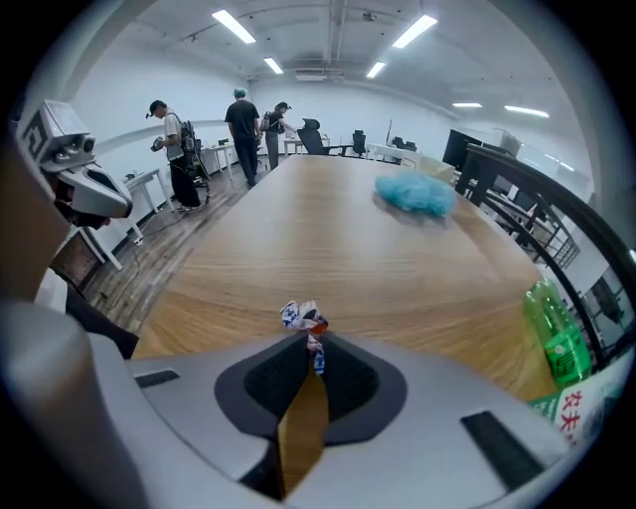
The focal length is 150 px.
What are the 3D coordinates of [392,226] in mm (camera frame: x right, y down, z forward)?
(126, -46, 233)

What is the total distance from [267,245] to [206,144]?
449.9cm

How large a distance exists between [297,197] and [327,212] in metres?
0.085

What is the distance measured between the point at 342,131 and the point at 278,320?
18.930 feet

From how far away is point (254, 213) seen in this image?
0.243 meters

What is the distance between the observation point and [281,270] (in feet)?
0.507

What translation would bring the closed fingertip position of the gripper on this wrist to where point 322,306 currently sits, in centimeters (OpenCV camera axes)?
(1.2, -0.6, 2.1)

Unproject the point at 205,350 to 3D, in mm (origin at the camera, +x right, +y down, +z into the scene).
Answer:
(-91, 79, 92)

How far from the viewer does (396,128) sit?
3.704 meters

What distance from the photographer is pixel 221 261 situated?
0.159 metres

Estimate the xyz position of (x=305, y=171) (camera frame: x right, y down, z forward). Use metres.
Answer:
(-0.038, -0.274, 0.462)

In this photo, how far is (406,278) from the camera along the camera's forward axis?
153 millimetres

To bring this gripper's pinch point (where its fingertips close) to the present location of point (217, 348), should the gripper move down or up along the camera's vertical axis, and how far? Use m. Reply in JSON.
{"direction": "down", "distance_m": 0.023}

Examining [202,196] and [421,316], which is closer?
[421,316]

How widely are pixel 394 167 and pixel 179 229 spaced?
7.504ft

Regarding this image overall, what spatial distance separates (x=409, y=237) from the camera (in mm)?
213

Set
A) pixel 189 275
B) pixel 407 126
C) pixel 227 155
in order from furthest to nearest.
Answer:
pixel 407 126 > pixel 227 155 > pixel 189 275

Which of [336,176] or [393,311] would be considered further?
[336,176]

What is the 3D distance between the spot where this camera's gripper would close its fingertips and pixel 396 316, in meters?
0.080

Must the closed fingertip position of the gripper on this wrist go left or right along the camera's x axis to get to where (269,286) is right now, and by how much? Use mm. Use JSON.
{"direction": "left", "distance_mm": 39}

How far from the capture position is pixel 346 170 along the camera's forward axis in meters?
0.504

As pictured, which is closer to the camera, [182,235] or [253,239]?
[253,239]

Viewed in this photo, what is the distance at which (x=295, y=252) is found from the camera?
6.95 inches

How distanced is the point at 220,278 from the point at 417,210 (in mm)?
374

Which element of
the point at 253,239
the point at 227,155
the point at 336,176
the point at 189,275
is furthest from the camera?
the point at 227,155

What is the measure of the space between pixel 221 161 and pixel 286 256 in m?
4.993

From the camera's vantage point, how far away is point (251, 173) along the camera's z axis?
2494mm
